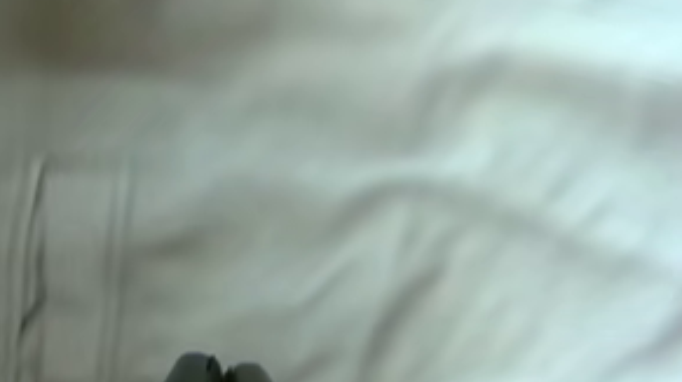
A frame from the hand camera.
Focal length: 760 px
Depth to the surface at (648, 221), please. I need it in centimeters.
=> 19.7
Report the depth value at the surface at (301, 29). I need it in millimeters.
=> 167
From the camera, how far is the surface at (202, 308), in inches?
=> 7.2
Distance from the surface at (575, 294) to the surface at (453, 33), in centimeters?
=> 7.2
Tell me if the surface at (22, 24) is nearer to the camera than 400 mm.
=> Yes.
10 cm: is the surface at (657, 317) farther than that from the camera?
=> Yes.
